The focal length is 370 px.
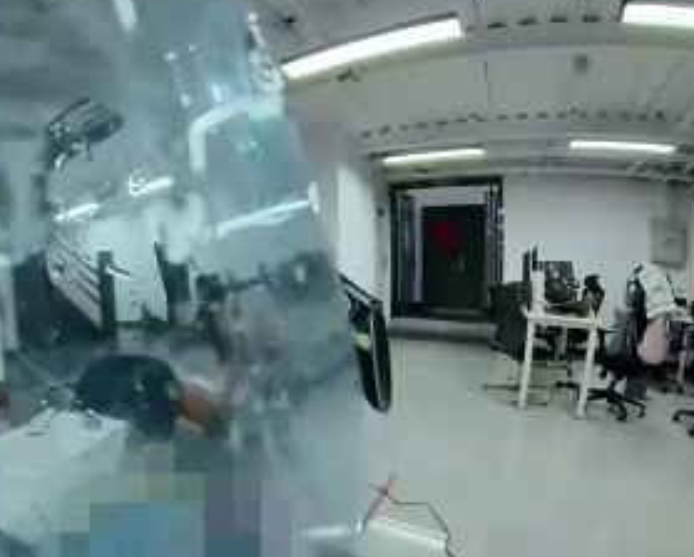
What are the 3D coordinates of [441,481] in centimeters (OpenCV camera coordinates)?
(54.9, 98.4, 187.5)

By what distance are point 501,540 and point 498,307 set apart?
7.948 ft

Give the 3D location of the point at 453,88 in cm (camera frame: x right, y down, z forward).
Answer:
(117.8, -192.6, 412.0)

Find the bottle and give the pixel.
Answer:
(83,322)

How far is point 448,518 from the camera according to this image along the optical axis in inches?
60.64

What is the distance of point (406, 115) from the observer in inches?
188.60

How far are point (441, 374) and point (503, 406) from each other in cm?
100.1

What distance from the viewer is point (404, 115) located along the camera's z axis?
4.801m

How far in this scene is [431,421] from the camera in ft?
8.992

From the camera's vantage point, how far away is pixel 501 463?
2.136 m

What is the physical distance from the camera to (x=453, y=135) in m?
5.067

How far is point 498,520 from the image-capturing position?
1.552m

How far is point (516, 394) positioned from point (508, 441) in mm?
1205

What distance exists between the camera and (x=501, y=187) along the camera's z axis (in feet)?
21.255
